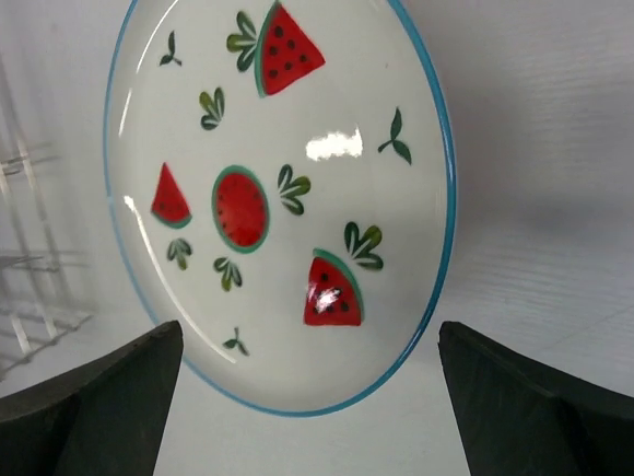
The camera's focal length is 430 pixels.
Q: Looking at the image, are the gripper's fingertips to the left or to the right of the plate near <280, 153>?
A: Right
Q: Can you tell me whether moving the gripper 39 mm forward would leave its fingertips short of the plate near <280, 153>?
A: Yes
Q: In the wrist camera's frame, what's the left/right, up/down and forward/back translation from the plate near <280, 153> to the sprig near <292, 188>? Answer in millimetres.
A: 5 mm right, 15 mm down, 0 mm forward
